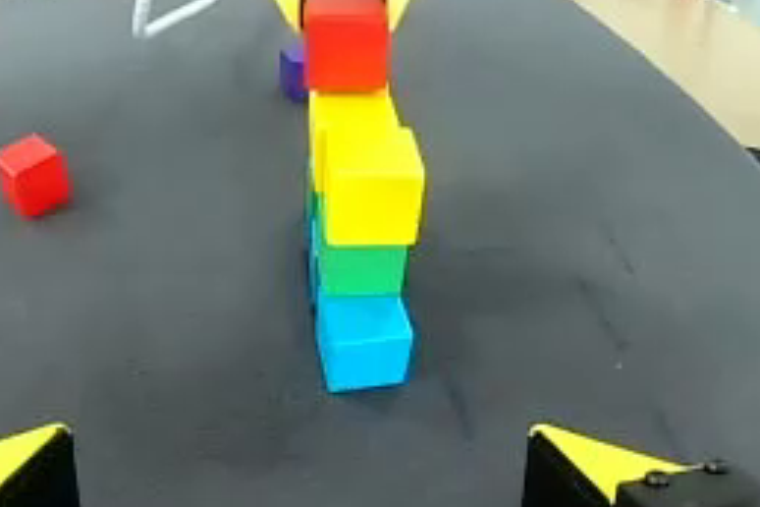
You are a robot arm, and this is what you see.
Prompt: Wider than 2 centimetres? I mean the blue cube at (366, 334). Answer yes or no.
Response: Yes

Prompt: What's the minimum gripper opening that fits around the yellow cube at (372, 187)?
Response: Approx. 3.0 centimetres

